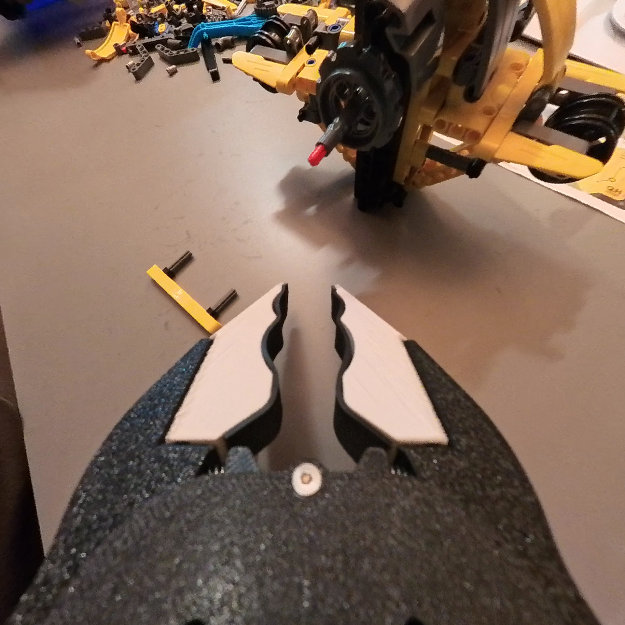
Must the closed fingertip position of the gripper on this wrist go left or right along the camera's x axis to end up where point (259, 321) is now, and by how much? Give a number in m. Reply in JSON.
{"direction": "left", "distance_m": 0.021}

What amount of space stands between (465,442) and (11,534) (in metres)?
0.23

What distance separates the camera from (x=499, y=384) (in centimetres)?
14.5

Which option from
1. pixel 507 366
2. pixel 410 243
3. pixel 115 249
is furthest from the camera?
pixel 115 249

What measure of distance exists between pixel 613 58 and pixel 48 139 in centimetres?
51.5

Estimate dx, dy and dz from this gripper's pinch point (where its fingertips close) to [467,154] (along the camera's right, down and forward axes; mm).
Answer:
(94, -82, 7)

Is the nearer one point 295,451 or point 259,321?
point 259,321

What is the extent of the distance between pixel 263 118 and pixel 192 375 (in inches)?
10.06

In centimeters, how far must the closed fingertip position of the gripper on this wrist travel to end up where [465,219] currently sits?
12.3

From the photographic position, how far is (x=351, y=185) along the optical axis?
205 mm

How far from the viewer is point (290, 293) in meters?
0.18

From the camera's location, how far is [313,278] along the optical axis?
0.18 metres

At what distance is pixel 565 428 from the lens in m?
0.14

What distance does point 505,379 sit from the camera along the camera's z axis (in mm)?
146

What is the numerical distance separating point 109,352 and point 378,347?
17.7 cm

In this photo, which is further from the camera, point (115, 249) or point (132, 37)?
point (132, 37)

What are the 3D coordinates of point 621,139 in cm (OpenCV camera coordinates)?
(23.0, -12.9, 19.6)

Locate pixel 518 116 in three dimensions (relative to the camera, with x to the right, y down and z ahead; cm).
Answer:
(9.3, -8.8, 11.8)

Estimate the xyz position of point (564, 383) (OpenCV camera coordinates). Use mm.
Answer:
(137, 39, 142)

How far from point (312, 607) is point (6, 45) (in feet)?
2.01

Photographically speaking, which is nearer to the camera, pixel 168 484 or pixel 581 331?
pixel 168 484

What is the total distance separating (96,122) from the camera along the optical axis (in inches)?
10.22

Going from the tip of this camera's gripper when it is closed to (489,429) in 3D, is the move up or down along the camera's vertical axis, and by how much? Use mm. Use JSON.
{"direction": "down", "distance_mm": 44}

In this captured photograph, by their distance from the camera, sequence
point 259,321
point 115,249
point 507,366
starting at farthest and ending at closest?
1. point 115,249
2. point 507,366
3. point 259,321

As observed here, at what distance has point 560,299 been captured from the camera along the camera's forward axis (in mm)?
159

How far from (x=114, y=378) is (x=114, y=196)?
0.16 metres

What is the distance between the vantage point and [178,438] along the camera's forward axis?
0.06 m
